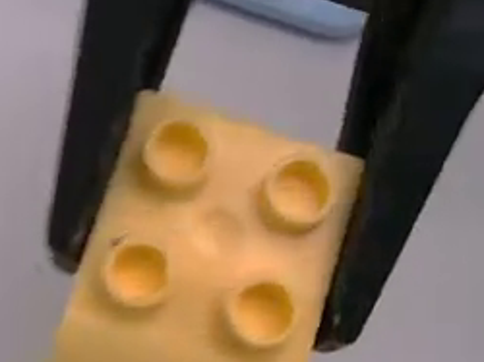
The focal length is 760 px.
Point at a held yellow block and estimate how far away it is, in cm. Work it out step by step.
Pixel: (194, 285)
Opposite edges: (86, 251), (317, 330)
Span in the image = sqrt((317 - 86)^2 + (330 - 251)^2) = 244 px
Real span ≈ 3.0 cm
Depth = focal length * real span / span in the image = 760 * 3.0 / 244 = 9.3 cm
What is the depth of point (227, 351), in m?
0.094
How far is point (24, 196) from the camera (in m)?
0.331
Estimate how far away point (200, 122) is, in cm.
9.7
